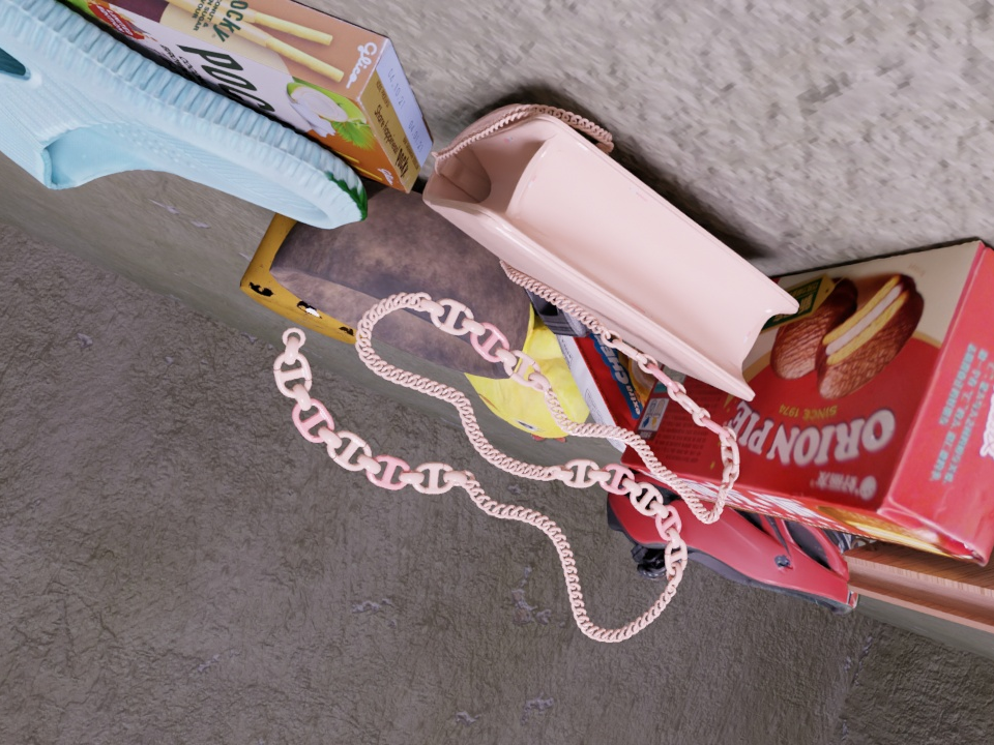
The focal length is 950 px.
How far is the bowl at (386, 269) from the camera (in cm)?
59.8
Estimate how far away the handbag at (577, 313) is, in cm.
42.4
